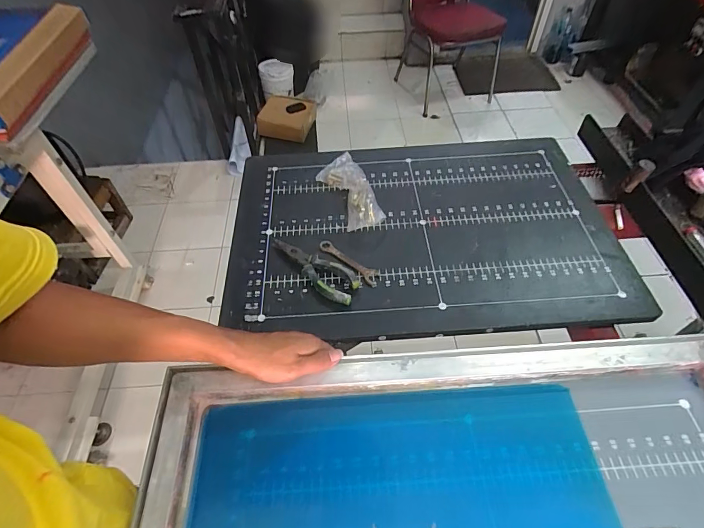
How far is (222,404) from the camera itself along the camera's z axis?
468mm

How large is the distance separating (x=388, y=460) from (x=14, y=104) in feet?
2.97

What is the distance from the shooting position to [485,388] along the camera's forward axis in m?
0.48

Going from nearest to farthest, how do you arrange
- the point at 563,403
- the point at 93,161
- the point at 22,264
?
the point at 22,264
the point at 563,403
the point at 93,161

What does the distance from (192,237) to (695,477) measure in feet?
6.28

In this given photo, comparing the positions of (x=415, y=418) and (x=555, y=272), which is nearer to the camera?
(x=415, y=418)

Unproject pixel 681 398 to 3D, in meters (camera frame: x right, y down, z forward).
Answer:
(0.384, 0.157, 0.462)

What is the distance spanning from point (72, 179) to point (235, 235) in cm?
95.1

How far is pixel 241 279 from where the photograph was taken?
584 millimetres

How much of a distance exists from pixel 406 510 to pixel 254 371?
20.9 cm

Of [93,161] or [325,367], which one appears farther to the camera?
[93,161]

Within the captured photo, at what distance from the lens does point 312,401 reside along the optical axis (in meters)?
0.47

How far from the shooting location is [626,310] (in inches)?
21.11

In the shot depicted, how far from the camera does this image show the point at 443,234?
63.7 centimetres

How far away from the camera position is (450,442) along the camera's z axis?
0.44 m

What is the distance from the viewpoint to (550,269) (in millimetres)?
582

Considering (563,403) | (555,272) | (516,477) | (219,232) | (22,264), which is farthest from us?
(219,232)

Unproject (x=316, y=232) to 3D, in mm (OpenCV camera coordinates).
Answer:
(-57, -52, 645)

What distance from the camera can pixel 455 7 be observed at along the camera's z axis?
7.477ft

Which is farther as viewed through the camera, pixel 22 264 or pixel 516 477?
pixel 516 477

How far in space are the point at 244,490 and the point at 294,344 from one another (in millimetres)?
160

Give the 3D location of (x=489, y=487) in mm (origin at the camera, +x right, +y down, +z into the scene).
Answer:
(143, 233, 412)

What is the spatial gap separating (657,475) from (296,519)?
14.91 inches
